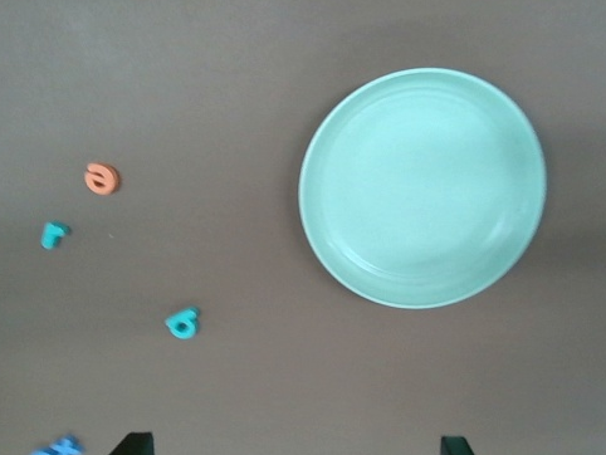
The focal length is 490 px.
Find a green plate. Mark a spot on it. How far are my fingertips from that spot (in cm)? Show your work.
Where the fingertips would meet: at (301, 446), depth ≈ 16.4 cm
Green plate: at (424, 174), depth ≈ 40.9 cm
Forward = object depth - fingertip depth = 40.9 - 16.4 = 24.5 cm
Right of the fingertips ≈ 8.7 cm
Down from the fingertips ≈ -14.0 cm
Straight-line distance = sqrt(forward^2 + right^2 + down^2) = sqrt(24.5^2 + 8.7^2 + (-14.0)^2) = 29.5 cm
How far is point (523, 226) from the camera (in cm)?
40.8
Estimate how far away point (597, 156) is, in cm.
40.3
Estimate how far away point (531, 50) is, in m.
0.375
